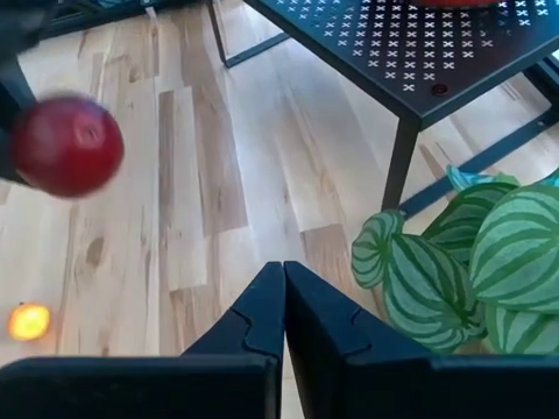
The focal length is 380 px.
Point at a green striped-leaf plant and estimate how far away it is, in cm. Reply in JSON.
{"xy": [543, 261], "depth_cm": 16.6}
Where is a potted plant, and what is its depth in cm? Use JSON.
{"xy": [502, 278], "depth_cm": 17.5}
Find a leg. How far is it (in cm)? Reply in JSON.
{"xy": [230, 62], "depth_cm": 50.4}
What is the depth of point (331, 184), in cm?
36.7
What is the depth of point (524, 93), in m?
0.390
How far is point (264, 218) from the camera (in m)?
0.358
